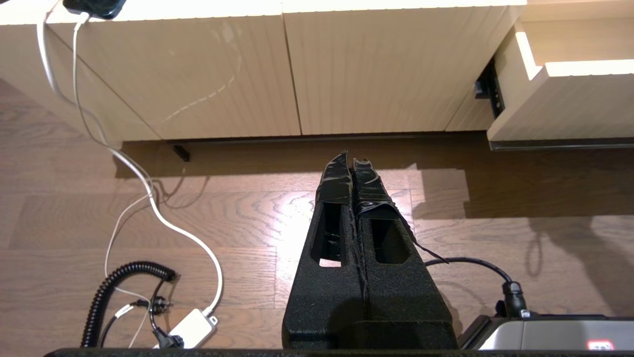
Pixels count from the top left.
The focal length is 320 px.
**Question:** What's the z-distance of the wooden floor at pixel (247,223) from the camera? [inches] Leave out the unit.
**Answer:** 32.1

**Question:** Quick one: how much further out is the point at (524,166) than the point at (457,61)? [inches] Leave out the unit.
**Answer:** 12.5

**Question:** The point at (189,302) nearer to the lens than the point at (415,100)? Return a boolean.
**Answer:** false

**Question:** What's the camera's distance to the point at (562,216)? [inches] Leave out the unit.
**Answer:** 30.9

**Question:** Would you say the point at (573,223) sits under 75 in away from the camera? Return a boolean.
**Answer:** true

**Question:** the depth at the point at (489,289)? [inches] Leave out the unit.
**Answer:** 29.3

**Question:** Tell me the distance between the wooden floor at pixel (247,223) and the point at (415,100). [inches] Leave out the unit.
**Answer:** 18.9

